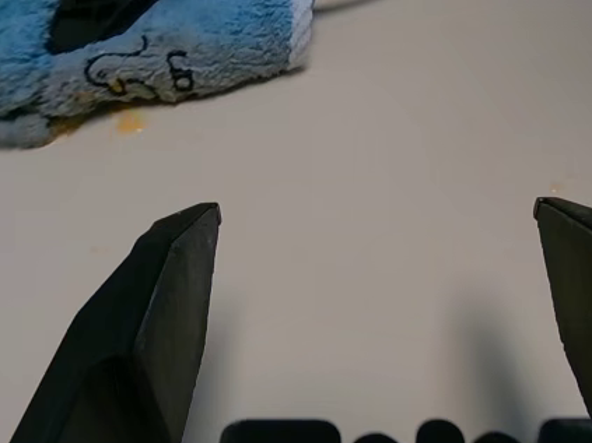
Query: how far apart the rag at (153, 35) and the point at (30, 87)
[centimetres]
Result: 5.9 centimetres
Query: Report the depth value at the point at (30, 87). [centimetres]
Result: 25.4 centimetres
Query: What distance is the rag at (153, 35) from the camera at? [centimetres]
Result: 25.6 centimetres
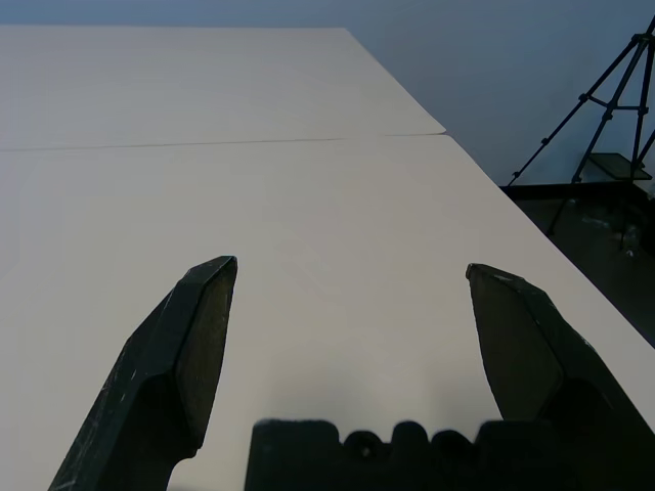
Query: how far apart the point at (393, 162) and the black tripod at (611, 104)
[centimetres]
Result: 134.9 centimetres
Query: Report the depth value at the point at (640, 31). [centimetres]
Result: 137.9 centimetres
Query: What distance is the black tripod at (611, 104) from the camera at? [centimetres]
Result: 134.3 centimetres
